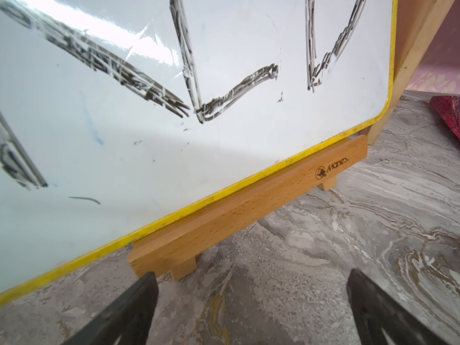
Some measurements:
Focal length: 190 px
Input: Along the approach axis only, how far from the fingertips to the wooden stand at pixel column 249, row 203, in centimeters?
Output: 4.0 centimeters
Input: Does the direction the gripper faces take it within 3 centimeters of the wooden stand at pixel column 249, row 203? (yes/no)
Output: Yes
